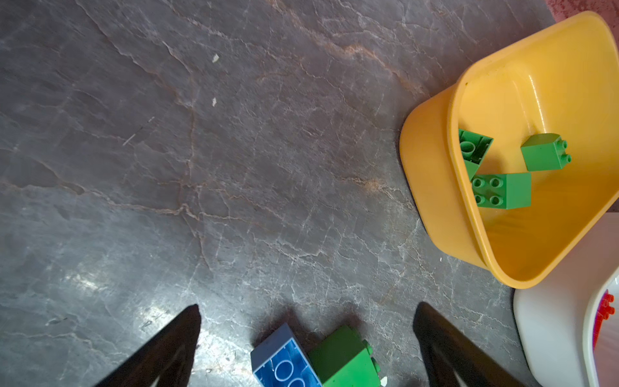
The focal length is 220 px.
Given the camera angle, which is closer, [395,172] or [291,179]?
[291,179]

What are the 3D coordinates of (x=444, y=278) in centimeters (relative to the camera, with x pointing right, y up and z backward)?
(14.2, -8.4, -22.5)

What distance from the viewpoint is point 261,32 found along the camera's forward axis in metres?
0.166

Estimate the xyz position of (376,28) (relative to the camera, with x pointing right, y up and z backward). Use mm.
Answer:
(63, 140, -199)

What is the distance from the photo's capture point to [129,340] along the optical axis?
0.138 meters

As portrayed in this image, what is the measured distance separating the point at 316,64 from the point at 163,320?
8.23 inches

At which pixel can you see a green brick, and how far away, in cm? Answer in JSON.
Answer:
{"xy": [342, 360], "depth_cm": 15.7}

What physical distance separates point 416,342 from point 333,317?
97mm

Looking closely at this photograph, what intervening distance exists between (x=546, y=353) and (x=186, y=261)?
36.5cm

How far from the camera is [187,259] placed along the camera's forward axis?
0.149 m

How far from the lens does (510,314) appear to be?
10.20 inches

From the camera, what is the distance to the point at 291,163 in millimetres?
173

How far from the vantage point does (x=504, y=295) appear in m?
0.256

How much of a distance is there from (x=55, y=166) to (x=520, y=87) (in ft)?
1.424

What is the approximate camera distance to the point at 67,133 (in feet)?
0.423

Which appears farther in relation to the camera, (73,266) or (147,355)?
(73,266)

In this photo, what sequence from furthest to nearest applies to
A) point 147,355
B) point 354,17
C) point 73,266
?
point 354,17, point 73,266, point 147,355

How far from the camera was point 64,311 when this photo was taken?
0.128 m
